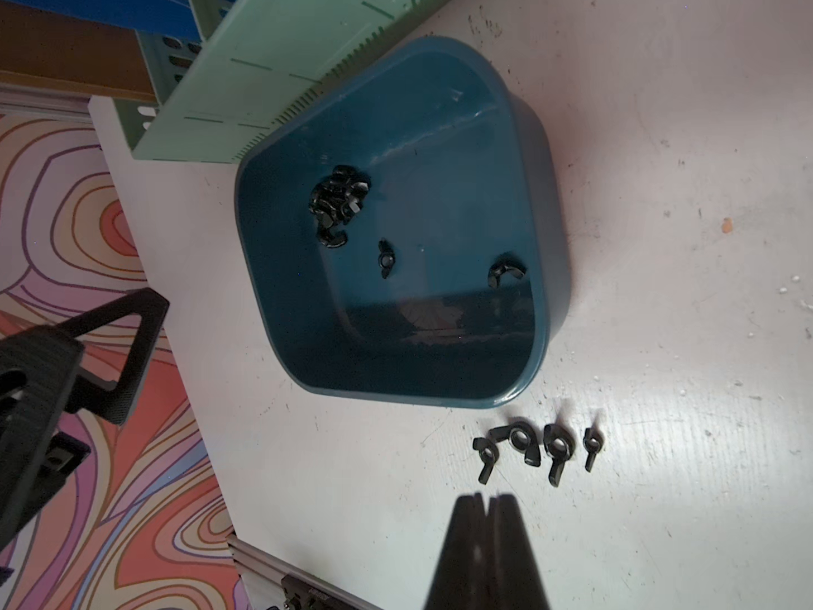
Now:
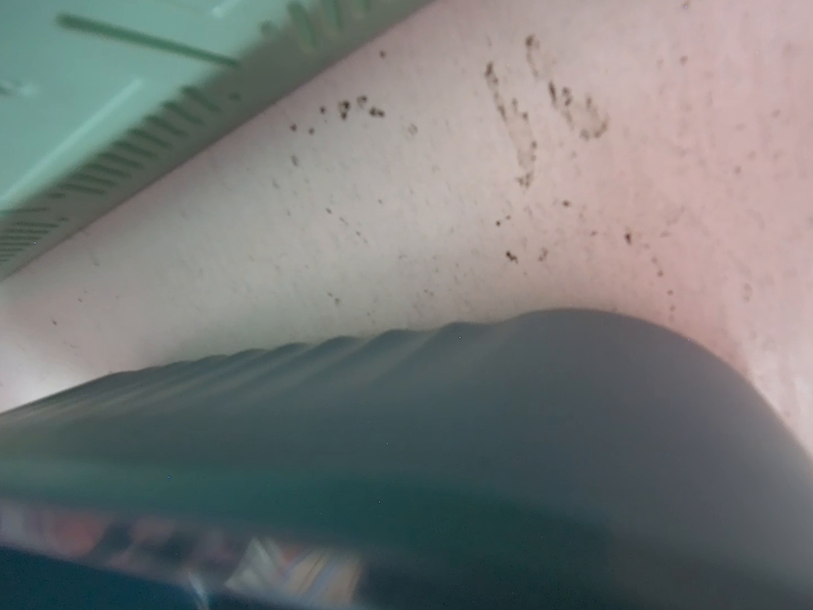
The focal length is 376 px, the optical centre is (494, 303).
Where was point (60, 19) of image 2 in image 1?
[361, 3]
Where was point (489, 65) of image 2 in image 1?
[469, 15]
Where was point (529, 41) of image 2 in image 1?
[480, 7]
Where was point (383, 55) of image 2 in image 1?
[439, 16]
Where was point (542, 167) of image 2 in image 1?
[483, 48]
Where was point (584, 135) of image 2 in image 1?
[495, 35]
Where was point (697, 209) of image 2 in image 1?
[527, 56]
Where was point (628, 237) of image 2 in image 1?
[508, 70]
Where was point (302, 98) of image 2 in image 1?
[413, 35]
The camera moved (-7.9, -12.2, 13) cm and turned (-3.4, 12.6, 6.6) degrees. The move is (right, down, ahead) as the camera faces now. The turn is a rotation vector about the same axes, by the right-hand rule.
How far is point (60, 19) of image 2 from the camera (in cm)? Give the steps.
Same point in image 1: (361, 3)
Lens distortion: small, but non-square pixels can throw off triangulation
Depth by eye ≈ 5.0 cm
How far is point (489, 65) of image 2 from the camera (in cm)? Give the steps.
Same point in image 1: (469, 15)
Lens distortion: small, but non-square pixels can throw off triangulation
Depth by eye ≈ 7.1 cm
